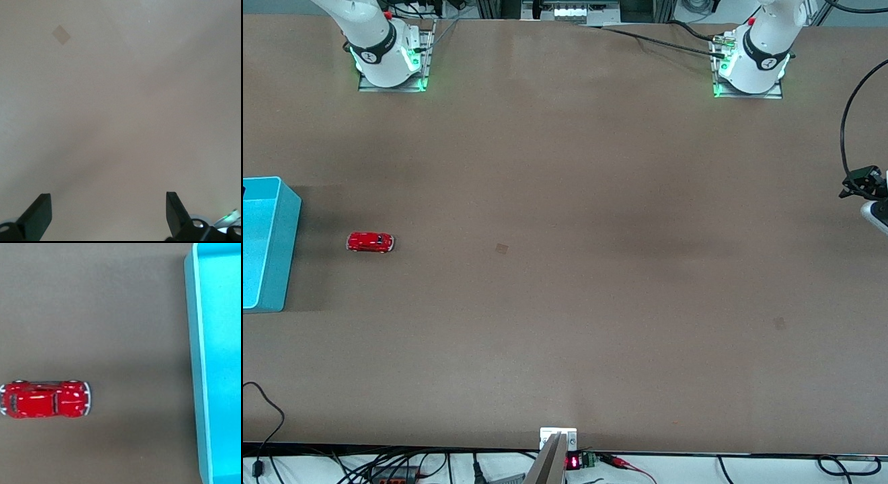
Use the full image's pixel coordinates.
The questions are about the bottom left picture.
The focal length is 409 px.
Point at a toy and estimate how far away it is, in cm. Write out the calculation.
Location: (45, 400)
Edges: (44, 382), (44, 417)
Span in the image = 417 − 382 = 35 px
Physical span ≈ 4.4 cm
Distance from the camera = focal length × physical span / span in the image = 409 × 4.4 / 35 = 51.4 cm
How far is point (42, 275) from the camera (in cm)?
50.8
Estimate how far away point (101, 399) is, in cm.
53.7
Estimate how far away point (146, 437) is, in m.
0.55
